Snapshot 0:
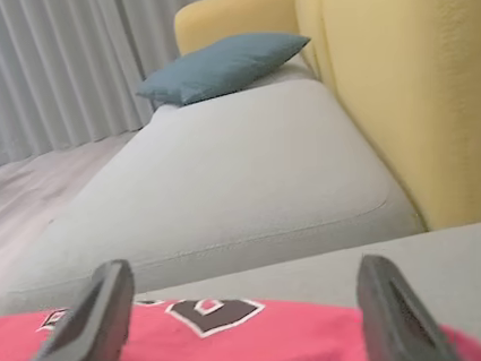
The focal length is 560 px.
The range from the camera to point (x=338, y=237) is 63.7 centimeters.
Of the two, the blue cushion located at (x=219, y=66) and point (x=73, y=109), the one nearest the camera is the blue cushion located at (x=219, y=66).
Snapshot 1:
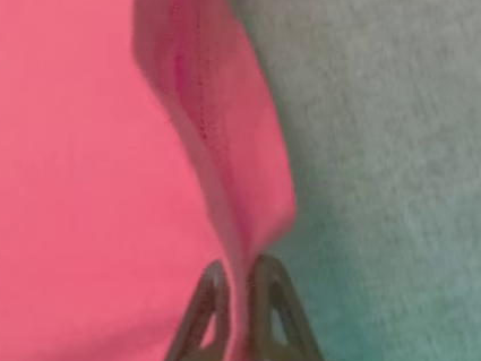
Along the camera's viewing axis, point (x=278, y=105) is 15.8 centimeters out.
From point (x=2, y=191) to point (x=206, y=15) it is 7.8 centimeters.
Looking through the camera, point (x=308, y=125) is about 15.3 centimeters away.
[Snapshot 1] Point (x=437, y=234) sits 13.0 centimeters from the camera.
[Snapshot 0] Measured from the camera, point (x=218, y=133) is 110.9 centimeters away.
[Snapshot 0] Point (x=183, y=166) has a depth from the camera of 92.5 centimeters.
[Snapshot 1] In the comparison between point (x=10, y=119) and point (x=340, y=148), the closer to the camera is point (x=340, y=148).
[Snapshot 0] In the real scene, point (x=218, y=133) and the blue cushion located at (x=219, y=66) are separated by 70.7 centimeters, point to point.
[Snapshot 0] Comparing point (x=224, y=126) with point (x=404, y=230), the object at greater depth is point (x=224, y=126).
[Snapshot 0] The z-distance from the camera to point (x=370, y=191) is 69.1 centimeters.
